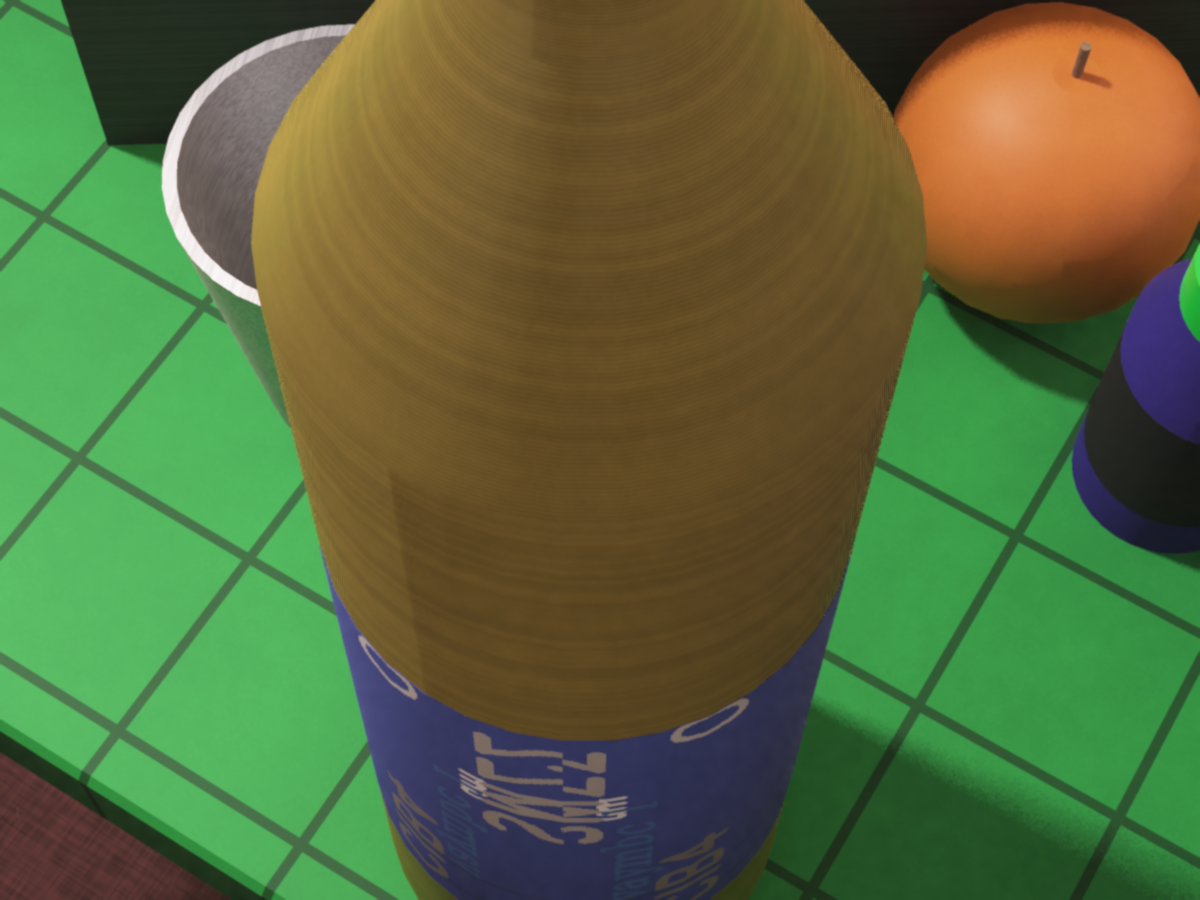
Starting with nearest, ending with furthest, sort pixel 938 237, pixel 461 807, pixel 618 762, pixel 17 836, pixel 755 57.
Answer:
pixel 755 57, pixel 618 762, pixel 461 807, pixel 938 237, pixel 17 836

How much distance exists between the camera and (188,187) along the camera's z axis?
471 millimetres

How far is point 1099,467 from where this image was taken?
50.8 cm

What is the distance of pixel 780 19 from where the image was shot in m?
0.24

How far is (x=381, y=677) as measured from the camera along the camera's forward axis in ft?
1.14

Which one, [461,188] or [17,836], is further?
[17,836]

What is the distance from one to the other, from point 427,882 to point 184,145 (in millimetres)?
165

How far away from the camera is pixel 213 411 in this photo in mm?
534

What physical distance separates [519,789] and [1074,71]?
231 millimetres

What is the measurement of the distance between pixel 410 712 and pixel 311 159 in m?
0.12

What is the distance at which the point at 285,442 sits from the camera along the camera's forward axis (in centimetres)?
53.0

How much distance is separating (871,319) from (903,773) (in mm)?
244

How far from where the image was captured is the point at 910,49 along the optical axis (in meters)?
0.55

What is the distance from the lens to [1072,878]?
0.48 meters

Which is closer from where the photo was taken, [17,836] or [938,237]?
[938,237]

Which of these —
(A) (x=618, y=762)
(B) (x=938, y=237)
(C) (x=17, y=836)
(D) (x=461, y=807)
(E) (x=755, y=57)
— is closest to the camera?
(E) (x=755, y=57)

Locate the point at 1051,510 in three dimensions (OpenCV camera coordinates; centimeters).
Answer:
(10.9, 1.5, 52.4)

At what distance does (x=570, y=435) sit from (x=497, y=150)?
37mm

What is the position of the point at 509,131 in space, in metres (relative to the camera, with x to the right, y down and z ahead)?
(-0.010, -0.035, 0.235)

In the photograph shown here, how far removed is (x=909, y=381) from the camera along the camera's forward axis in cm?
54.0

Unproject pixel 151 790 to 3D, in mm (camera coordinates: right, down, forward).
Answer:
(-101, 77, 489)

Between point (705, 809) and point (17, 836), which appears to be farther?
point (17, 836)

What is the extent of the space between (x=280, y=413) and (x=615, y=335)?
289 mm
